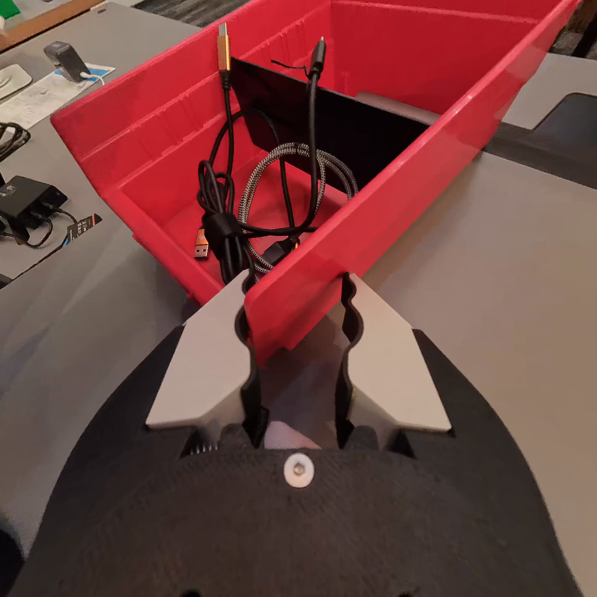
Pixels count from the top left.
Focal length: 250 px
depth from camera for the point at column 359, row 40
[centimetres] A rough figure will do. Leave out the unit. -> 25
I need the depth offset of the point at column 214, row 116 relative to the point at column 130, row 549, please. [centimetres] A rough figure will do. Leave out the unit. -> 19
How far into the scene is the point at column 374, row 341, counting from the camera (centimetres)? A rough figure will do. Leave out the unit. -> 9
